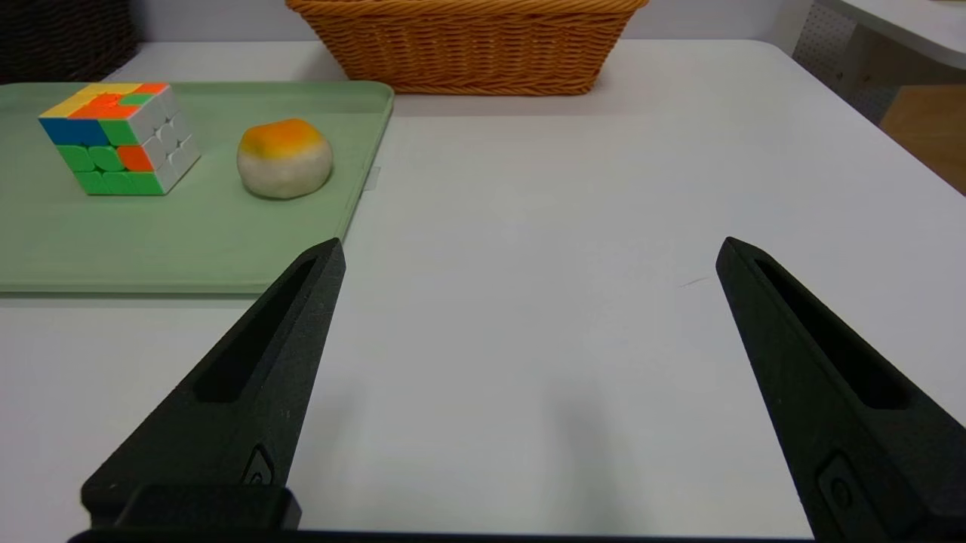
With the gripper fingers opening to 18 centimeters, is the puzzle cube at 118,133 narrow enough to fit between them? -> Yes
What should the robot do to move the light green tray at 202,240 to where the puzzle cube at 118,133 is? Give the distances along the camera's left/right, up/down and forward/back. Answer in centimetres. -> Left 5.4 centimeters, up 6.6 centimeters and forward 0.2 centimeters
